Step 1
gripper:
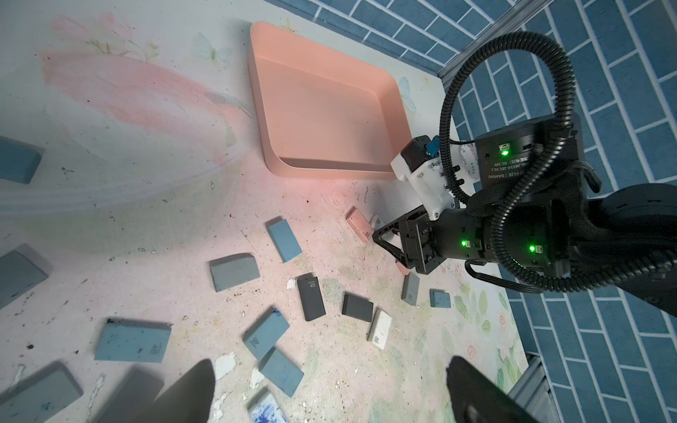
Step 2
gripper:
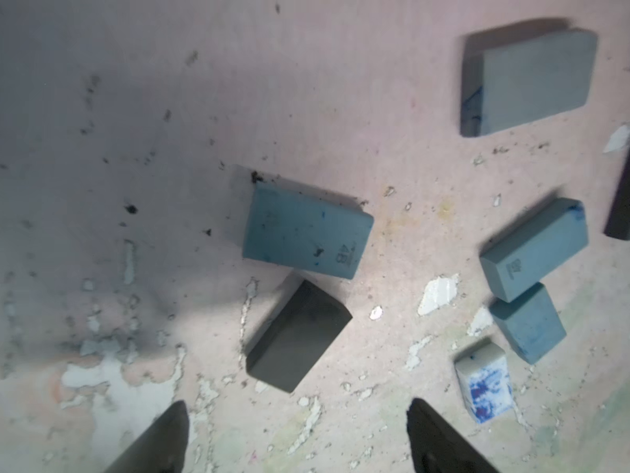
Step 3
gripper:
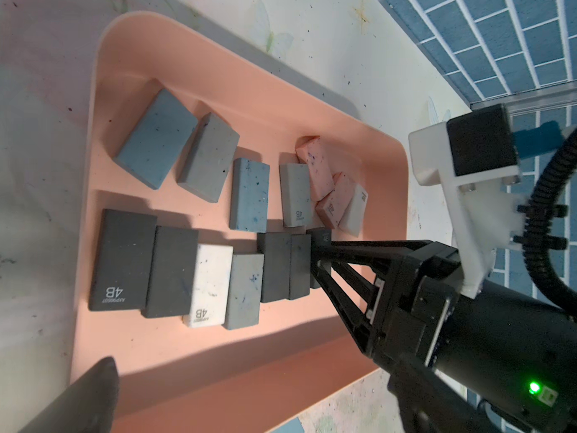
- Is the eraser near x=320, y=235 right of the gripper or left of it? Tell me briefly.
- Right.
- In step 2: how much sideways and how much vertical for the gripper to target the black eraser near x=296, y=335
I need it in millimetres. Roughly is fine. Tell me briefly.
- You'd go 0 mm to the left and 13 mm up.
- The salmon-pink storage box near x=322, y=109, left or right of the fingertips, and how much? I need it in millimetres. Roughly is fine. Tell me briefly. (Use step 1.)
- Just about 14 mm to the left.
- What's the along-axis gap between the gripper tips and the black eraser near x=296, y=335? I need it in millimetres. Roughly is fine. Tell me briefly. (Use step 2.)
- 19 mm or so.
